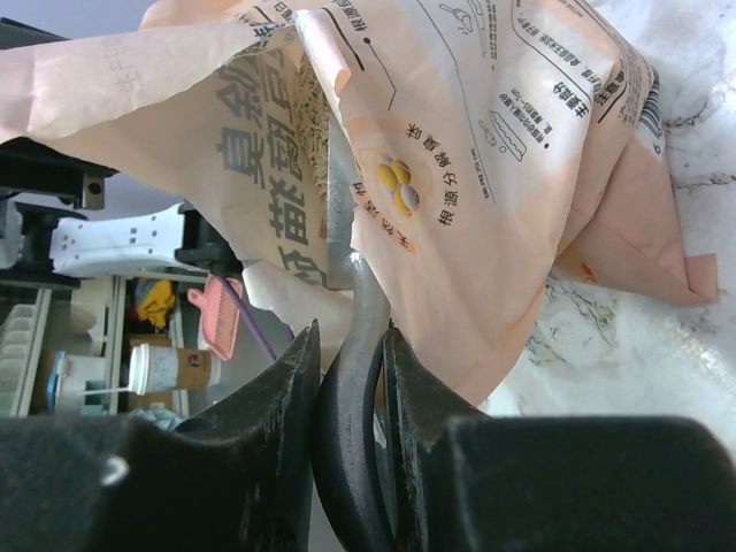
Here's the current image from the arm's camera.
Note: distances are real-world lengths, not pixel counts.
The vector from the spot at pixel (635, 488) to the spot at pixel (261, 533) has a length of 6 centimeters.
The scoop located at (337, 230) appears at a camera distance of 16 centimeters.
From the viewpoint, the spot at pixel (346, 404) is farther than the spot at pixel (467, 504) by approximately 7 centimeters.
The distance from the camera to the spot at pixel (372, 518) minus the distance to the spot at pixel (217, 519) comes out to 4 centimeters.
The scene depth at the spot at pixel (261, 533) is 7 centimeters.
The scoop located at (337, 230) and the spot at pixel (467, 504) are 13 centimeters apart.
The 3D distance between the spot at pixel (217, 519) and the spot at pixel (372, 518) comes to 5 centimeters.
